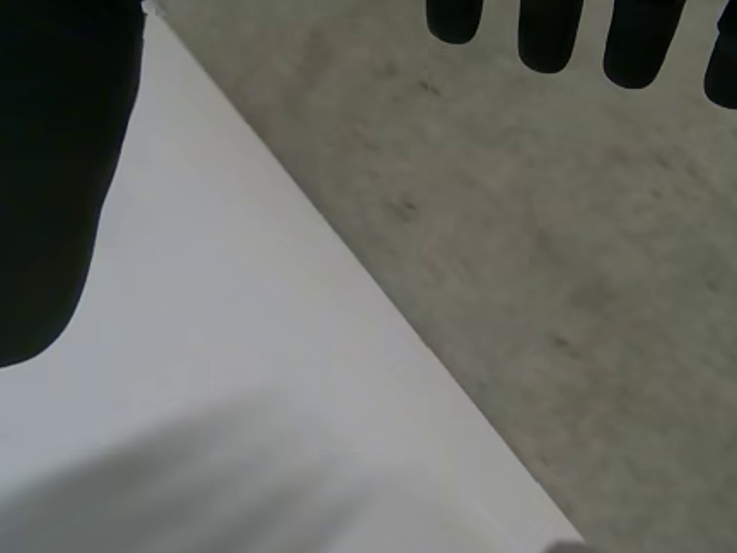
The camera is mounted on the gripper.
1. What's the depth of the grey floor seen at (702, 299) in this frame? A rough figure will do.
Roughly 59 centimeters from the viewpoint.
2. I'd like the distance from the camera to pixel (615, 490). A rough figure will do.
About 63 centimeters from the camera.
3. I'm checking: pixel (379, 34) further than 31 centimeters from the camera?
yep
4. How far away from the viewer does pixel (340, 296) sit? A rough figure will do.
Pixel (340, 296) sits about 59 centimeters away.
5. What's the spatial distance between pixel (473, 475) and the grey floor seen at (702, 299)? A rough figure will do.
27 centimeters
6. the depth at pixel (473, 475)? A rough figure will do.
Close to 54 centimeters.
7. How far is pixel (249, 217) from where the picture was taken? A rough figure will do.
It's 56 centimeters away.
